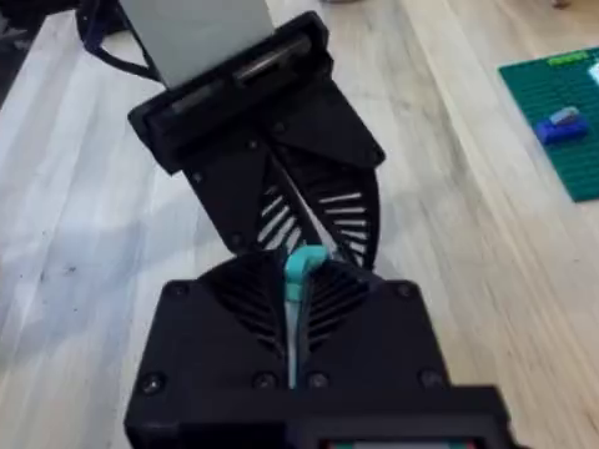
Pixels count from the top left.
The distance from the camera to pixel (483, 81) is 0.423 m.
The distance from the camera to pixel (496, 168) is 0.362 m.
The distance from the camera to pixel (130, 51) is 0.571 m.
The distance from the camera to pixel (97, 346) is 0.334 m.
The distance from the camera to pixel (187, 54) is 0.204 m.
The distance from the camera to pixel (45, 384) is 0.323 m.
